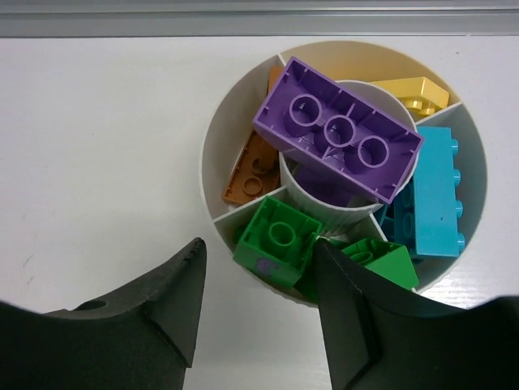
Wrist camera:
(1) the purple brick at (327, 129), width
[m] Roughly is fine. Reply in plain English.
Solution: The real-world width of the purple brick at (327, 129) is close to 0.03 m.
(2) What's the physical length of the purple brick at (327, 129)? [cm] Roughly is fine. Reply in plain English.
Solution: The estimated length of the purple brick at (327, 129) is 6 cm.
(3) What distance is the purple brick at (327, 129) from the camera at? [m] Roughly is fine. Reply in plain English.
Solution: The purple brick at (327, 129) sits 0.13 m from the camera.
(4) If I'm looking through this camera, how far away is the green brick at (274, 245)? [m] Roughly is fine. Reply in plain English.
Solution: Looking through the camera, the green brick at (274, 245) is about 0.14 m away.
